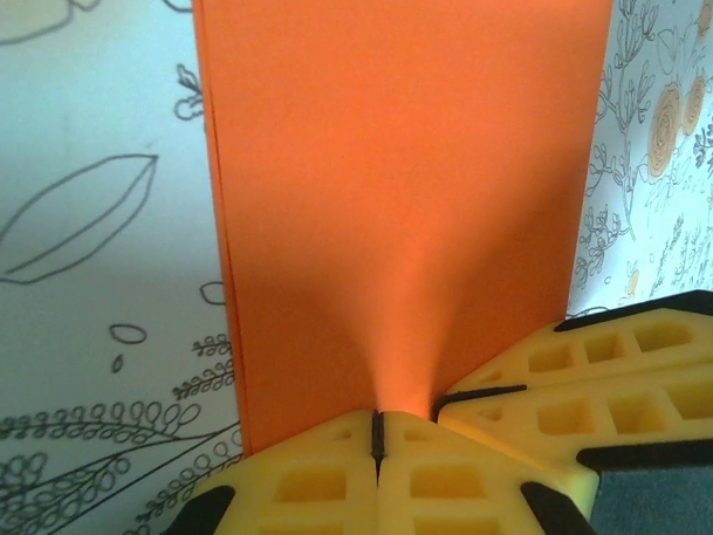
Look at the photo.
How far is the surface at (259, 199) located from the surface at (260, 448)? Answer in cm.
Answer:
about 4.1 centimeters
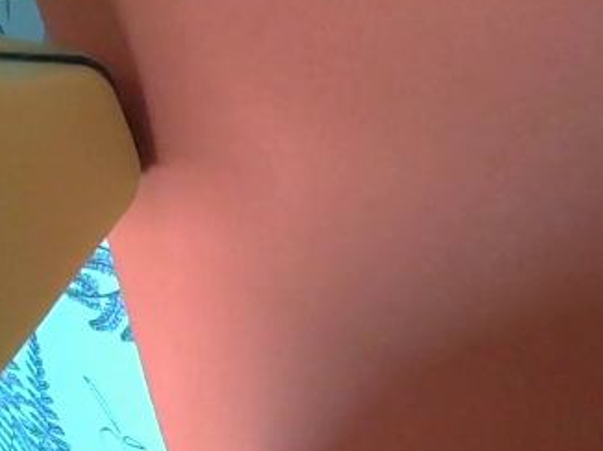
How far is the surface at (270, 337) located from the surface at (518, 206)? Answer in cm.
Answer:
about 3.5 centimeters
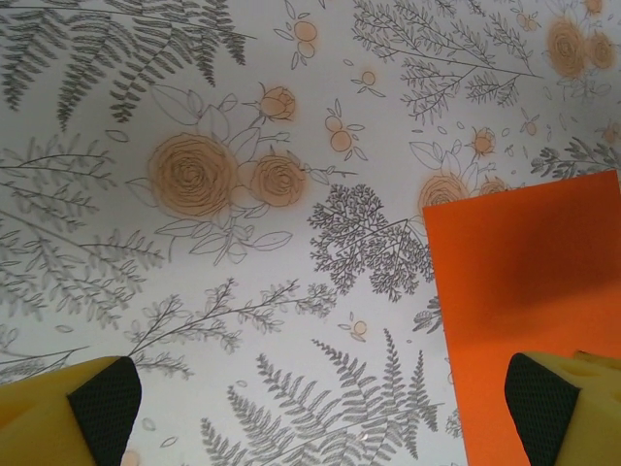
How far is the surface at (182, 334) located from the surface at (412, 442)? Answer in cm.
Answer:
about 14.5 centimeters
